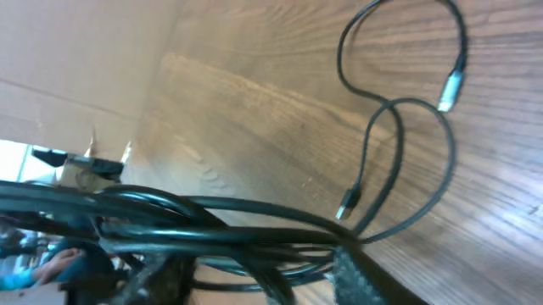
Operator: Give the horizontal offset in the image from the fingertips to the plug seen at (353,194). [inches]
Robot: right 3.1 inches
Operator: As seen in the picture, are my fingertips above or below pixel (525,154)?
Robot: below
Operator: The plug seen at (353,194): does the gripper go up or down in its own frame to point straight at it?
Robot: down
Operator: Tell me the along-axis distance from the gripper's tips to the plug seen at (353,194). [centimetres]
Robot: around 15.0 centimetres
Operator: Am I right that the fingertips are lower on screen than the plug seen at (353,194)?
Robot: yes
